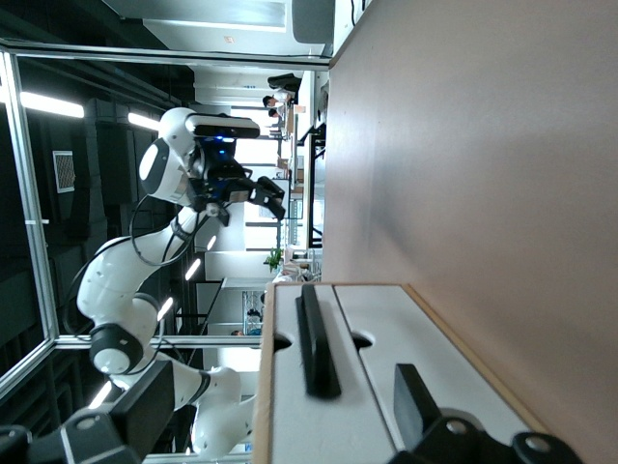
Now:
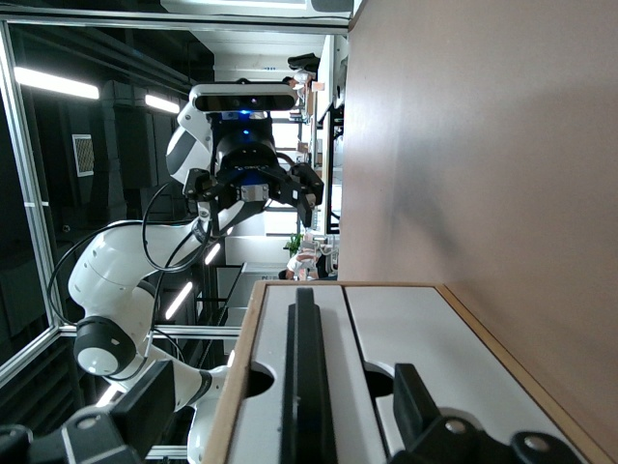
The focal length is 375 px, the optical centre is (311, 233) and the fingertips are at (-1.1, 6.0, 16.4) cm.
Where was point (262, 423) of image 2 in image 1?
[289, 366]
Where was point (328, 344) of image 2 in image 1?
[326, 322]
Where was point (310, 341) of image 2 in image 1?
[316, 317]
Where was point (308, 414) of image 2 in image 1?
[322, 347]
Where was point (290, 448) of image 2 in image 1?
[311, 370]
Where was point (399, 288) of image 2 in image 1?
[374, 286]
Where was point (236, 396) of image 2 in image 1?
[270, 350]
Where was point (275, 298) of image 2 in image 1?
[283, 294]
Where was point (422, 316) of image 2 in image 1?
[391, 305]
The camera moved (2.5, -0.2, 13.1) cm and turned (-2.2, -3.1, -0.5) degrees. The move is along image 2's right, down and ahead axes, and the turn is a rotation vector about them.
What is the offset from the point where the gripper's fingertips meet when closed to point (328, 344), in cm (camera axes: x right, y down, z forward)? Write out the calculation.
In image 1: (326, 322)
Lens distortion: small
Corrected for the turn = (326, 322) rotated by (2.2, 3.1, 0.5) degrees = (345, 307)
Parallax in y = 307 - 344 = -37 px
Pixels from centre = 307 - 233 = 74 px
Depth = (focal length * move down - pixels from centre * move ahead) / parallax = (375 * (-0.2) - 74 * 13.1) / (-37) = (-75 - 969.4) / (-37) = -1044.4 / (-37) = 28.2 cm
Right of the camera = (x - centre x) * depth / focal length = (328 - 311) * 28.2 / 375 = 1.3 cm
Down from the camera = (y - centre y) * depth / focal length = (344 - 233) * 28.2 / 375 = 8.3 cm
Offset = (right, down, depth) - fingertips = (1.3, 8.3, 28.2) - (-1.1, 6.0, 16.4) = (2.4, 2.3, 11.8) cm
Between the fingers? no
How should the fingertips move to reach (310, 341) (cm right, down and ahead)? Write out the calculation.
In image 1: (316, 317)
Lens distortion: small
Corrected for the turn = (316, 317) rotated by (2.2, 3.1, 0.5) degrees = (336, 302)
Parallax in y = 302 - 341 = -39 px
Pixels from centre = 302 - 233 = 69 px
Depth = (focal length * move down - pixels from centre * move ahead) / parallax = (375 * (-0.2) - 69 * 13.1) / (-39) = (-75 - 903.9) / (-39) = -978.9 / (-39) = 25.1 cm
Right of the camera = (x - centre x) * depth / focal length = (310 - 311) * 25.1 / 375 = -0.1 cm
Down from the camera = (y - centre y) * depth / focal length = (341 - 233) * 25.1 / 375 = 7.2 cm
Offset = (right, down, depth) - fingertips = (-0.1, 7.2, 25.1) - (-1.1, 6.0, 16.4) = (1.0, 1.2, 8.7) cm
Between the fingers? no
